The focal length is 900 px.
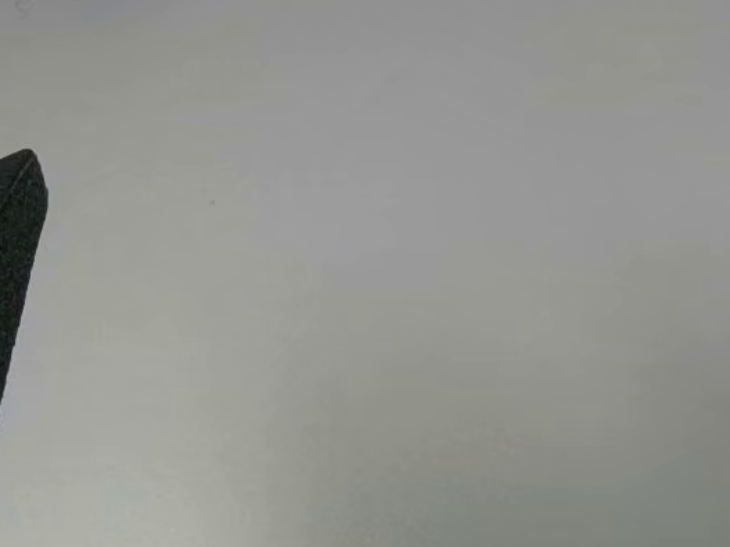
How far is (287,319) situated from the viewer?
27.4 centimetres

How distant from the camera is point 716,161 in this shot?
0.992 ft

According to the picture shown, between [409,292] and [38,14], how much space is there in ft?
0.842

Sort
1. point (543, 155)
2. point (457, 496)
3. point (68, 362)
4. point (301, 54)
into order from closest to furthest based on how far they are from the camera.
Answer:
point (457, 496)
point (68, 362)
point (543, 155)
point (301, 54)

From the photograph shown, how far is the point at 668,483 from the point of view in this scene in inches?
8.93

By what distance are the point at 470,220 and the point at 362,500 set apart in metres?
0.104

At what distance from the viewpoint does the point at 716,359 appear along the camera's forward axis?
250 mm

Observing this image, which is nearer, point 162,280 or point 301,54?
point 162,280

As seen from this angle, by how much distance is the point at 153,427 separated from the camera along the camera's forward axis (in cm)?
25.3

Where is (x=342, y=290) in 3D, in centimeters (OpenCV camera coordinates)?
(-0.7, 0.5, 28.0)

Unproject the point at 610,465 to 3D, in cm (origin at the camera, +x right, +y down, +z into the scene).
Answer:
(6.2, 4.8, 23.2)

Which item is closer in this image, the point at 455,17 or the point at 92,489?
the point at 92,489

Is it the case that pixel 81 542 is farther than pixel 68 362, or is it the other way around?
pixel 68 362

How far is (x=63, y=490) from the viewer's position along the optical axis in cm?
24.2

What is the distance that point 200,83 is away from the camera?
1.190 feet

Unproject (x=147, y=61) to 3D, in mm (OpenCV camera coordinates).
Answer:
(-94, -92, 378)

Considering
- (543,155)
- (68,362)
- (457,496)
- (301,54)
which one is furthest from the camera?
(301,54)

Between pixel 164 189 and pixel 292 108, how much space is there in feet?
0.200

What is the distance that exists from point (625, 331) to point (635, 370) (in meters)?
0.013

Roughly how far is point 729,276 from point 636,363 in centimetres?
4.4

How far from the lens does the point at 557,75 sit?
344mm

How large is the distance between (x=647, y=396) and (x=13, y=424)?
7.00 inches

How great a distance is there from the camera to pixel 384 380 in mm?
256
